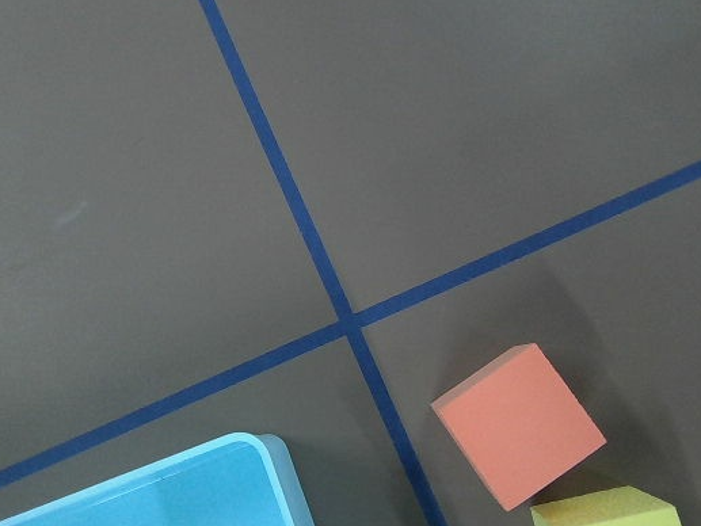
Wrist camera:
Prompt: Camera-to-surface at (609, 88) range? (Unit: inches) No need to be exact.
Response: Approx. 16 in.

Prompt: Looking at this photo, what's the depth of the surface at (627, 334)? (Unit: inches) No need to be exact.
Response: Approx. 15 in.

Prompt: camera to the surface at (278, 12) distance pls
(Unit: inches) No need to be exact.
Response: Approx. 17 in.

Prompt: How far off is the surface at (311, 109) from whoever took this picture? (Unit: inches) No need to be exact.
Response: Approx. 17 in.

Prompt: i need the depth for the surface at (518, 498)
(Unit: inches) No need to be exact.
Response: Approx. 13 in.

